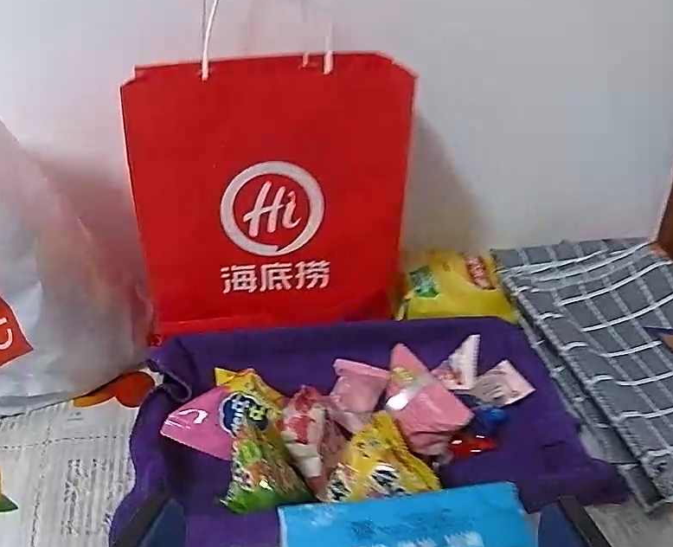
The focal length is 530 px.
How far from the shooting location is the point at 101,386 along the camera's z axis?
469mm

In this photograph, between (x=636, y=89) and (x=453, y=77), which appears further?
(x=636, y=89)

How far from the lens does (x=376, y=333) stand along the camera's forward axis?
504 millimetres

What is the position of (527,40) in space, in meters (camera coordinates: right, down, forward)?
(0.205, -0.267, 0.527)

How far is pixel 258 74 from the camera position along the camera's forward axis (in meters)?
0.38

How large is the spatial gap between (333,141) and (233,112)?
8.1cm

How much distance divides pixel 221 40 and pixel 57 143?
0.19m

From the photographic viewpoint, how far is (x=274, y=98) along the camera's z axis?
390 mm

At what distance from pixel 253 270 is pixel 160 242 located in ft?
0.28

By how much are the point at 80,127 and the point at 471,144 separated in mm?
414

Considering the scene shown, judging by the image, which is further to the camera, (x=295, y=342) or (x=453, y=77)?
(x=453, y=77)

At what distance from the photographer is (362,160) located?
1.401 feet

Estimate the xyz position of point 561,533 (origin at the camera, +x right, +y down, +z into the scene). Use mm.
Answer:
(47, 53, 94)

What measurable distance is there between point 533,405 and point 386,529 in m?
0.21

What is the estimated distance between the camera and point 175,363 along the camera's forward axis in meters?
0.45

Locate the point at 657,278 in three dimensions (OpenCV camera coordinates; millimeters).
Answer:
(377, -7, 548)

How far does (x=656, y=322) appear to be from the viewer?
1.721ft

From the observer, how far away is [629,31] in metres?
0.54

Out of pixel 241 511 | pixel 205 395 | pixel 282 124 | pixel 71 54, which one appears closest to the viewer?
pixel 241 511

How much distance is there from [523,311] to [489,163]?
188 mm

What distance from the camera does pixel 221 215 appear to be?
1.421 feet

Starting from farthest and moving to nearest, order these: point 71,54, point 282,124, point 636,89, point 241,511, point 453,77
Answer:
1. point 636,89
2. point 453,77
3. point 71,54
4. point 282,124
5. point 241,511

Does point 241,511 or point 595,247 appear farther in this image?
point 595,247
